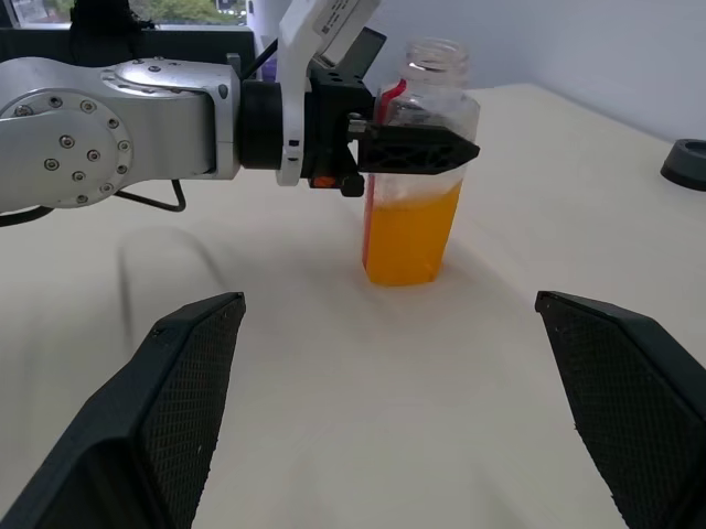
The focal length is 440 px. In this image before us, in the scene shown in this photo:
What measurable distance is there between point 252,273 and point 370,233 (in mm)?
91

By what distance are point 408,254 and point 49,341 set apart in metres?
0.23

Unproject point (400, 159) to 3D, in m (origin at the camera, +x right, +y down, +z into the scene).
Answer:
(0.030, -0.061, 0.249)

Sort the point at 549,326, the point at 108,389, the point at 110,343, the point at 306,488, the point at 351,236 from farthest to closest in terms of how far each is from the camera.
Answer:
1. the point at 351,236
2. the point at 110,343
3. the point at 306,488
4. the point at 549,326
5. the point at 108,389

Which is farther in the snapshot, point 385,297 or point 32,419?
point 385,297

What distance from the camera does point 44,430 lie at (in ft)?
0.70

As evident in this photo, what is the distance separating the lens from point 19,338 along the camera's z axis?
0.841ft

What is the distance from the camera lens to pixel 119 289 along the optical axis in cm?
29.6

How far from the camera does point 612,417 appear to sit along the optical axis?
75mm

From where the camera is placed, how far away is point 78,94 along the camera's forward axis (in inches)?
7.72

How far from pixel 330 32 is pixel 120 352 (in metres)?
0.21

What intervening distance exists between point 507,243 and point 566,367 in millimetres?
295

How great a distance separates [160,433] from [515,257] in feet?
1.10

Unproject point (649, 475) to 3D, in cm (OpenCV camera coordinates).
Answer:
(4.6, 3.2, 6.7)

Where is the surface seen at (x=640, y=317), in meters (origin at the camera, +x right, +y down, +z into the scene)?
(0.052, 0.009, 0.076)

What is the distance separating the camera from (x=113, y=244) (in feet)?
1.10

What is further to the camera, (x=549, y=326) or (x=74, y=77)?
(x=74, y=77)

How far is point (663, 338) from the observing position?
0.07 meters

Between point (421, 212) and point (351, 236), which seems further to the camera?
point (351, 236)

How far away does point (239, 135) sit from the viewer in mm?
243

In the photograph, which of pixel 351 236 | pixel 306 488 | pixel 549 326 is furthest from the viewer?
pixel 351 236

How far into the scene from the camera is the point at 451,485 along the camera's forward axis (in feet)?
0.67

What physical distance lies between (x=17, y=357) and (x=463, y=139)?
0.29m
